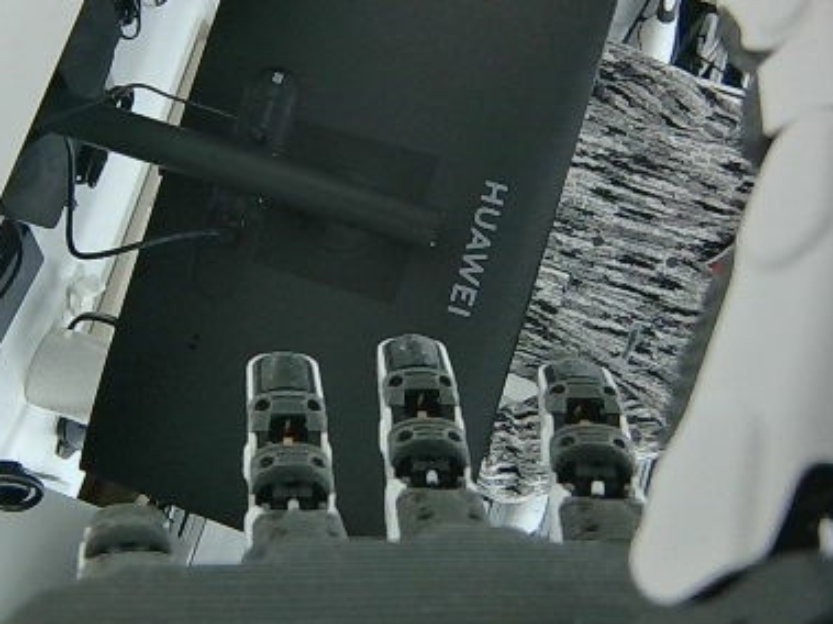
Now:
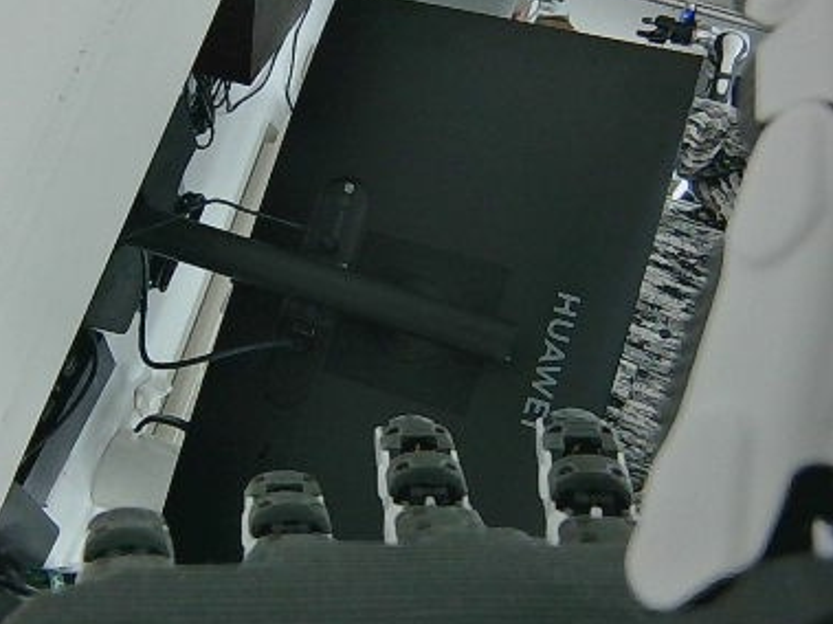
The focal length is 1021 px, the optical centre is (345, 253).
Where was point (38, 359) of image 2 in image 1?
out of view
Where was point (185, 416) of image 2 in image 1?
[116, 311]
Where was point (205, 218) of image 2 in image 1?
[132, 106]
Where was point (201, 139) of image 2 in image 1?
[127, 30]
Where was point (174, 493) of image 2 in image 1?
[104, 386]
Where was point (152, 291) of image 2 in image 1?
[81, 185]
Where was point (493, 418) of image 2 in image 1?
[420, 305]
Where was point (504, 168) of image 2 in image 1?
[434, 56]
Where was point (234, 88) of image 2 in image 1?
out of view
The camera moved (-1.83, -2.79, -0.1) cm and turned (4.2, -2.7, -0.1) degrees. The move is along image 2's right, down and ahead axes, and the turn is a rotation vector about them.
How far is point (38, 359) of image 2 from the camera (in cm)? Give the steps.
Match in image 1: out of view, so can't triangulate
Depth by eye ~ 58.4 cm
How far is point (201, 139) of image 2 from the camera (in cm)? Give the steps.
Match in image 1: (127, 30)
Lens distortion: small
Corrected for the turn = (127, 30) rotated by (-4.2, 2.7, 0.1) degrees = (180, 109)
Disparity in y = 109 - 139 = -30 px
Pixels from centre = 109 - 253 = -144 px
Depth = (focal length * move down - pixels from centre * move ahead) / disparity = (1021 * (-2.79) - (-144) * (-0.1)) / (-30) = (-2848.59 - 14.4) / (-30) = -2862.99 / (-30) = 95.4 cm
